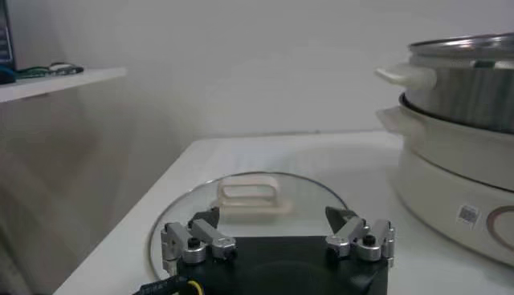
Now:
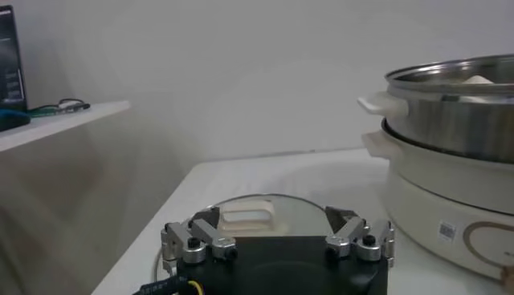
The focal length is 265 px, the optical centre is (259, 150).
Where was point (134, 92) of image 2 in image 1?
[132, 60]
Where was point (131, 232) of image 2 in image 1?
[126, 207]
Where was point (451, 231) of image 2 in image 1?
[473, 215]
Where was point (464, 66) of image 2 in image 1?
[495, 42]
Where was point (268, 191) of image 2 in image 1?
[272, 170]
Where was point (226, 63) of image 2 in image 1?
[231, 33]
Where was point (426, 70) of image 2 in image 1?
[454, 45]
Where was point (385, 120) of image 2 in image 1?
[403, 96]
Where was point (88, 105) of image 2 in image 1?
[82, 69]
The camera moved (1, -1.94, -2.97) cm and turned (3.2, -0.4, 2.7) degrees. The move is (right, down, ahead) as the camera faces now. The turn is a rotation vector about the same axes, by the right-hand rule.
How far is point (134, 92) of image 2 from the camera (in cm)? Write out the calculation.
Match in image 1: (132, 60)
Lens distortion: small
Without the rotation = (132, 60) rotated by (-3.2, 0.4, -2.7) degrees = (133, 82)
Parallax in y = 82 − 92 = -10 px
Pixels from centre = 82 − 150 = -68 px
Depth = (focal length × move down − pixels from centre × move ahead) / parallax = (265 × (-1.94) − (-68) × (-2.97)) / (-10) = (-514.1 − 201.96) / (-10) = -716.06 / (-10) = 71.6 cm
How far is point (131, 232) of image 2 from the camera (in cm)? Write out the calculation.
Match in image 1: (126, 207)
Lens distortion: small
Without the rotation = (126, 207) rotated by (-3.2, 0.4, -2.7) degrees = (130, 229)
Parallax in y = 229 − 232 = -3 px, too small to triangulate
Depth ≈ 87.9 cm
